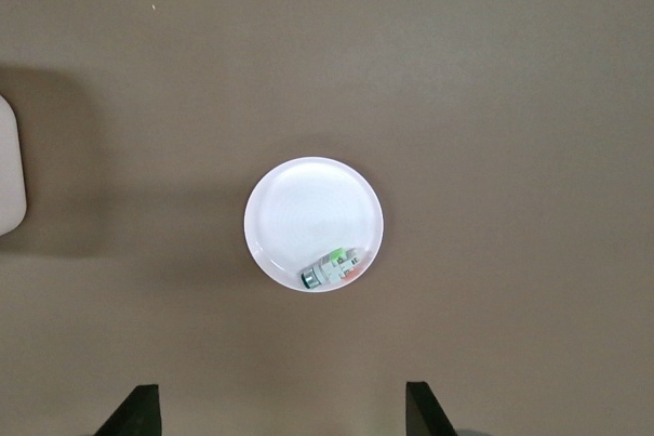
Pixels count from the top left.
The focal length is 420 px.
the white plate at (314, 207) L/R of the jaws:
Right
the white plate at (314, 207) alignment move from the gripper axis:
2 centimetres to the right and 6 centimetres up
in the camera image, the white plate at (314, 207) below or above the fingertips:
Above
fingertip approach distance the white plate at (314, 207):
41 centimetres
